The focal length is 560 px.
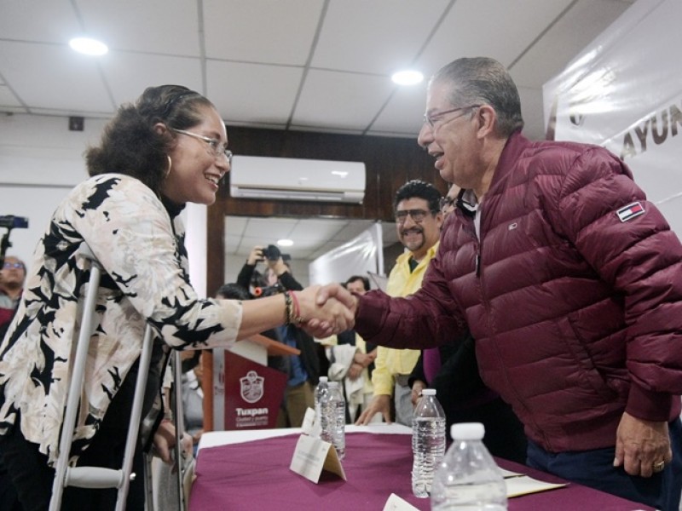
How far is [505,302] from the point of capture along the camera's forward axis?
1.19 metres

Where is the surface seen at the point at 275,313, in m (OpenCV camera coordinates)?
(-0.14, 0.12, 1.15)

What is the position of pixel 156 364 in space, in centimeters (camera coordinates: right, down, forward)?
(-38, 22, 114)

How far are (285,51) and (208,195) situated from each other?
217 centimetres

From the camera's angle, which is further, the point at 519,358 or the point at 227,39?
the point at 227,39

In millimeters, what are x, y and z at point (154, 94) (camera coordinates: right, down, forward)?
(-431, -372, 1287)

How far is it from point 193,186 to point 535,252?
0.78 m

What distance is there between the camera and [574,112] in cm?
237

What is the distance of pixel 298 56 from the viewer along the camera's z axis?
3.32 meters

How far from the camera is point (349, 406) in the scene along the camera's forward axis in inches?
148

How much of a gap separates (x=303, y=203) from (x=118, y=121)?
3.33 m

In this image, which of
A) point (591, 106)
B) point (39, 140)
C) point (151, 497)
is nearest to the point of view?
point (151, 497)

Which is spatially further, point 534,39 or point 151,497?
point 534,39

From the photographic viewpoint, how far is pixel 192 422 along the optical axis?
3139 mm

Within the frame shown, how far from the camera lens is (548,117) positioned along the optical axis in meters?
2.56

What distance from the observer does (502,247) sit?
1201 mm

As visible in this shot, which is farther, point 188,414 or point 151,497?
point 188,414

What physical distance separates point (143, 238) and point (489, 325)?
2.46ft

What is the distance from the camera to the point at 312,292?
4.27 feet

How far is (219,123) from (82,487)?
2.75 ft

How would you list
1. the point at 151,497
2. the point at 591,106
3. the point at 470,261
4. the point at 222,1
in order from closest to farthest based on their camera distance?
the point at 151,497 < the point at 470,261 < the point at 591,106 < the point at 222,1

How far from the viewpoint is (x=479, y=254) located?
1.27 meters

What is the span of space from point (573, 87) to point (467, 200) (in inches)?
50.3
